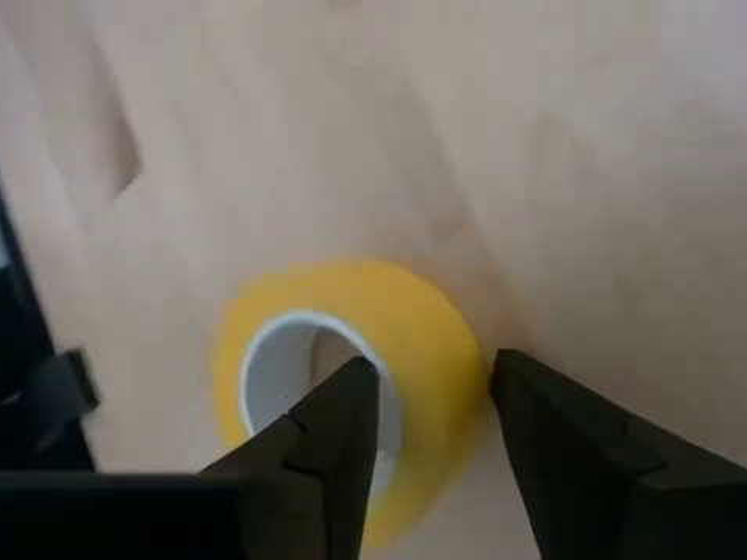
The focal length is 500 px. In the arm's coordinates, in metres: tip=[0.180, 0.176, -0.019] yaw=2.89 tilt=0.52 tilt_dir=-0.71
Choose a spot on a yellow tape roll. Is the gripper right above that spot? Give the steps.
Yellow tape roll: at (434, 371)
Spot straight below the gripper: (437, 367)
Offset right in the image ≈ 0.005 m
Offset up in the image ≈ 0.003 m
Image right, in the arm's axes = (cos(yaw), sin(yaw)) = (cos(2.89), sin(2.89)) = (-0.969, 0.249)
Image up, in the arm's axes = (-sin(yaw), cos(yaw)) = (-0.249, -0.969)
Move = offset right × image right + offset up × image up = 0.005 × (-0.969, 0.249) + 0.003 × (-0.249, -0.969) = (-0.006, -0.002) m
Target = tip + move = (0.180, 0.176) + (-0.006, -0.002) = (0.174, 0.174) m
Length of the move = √((-0.006)² + (-0.002)²) = 0.006 m
Lined up (within 0.02 m)? 0.006 < 0.02, so yes
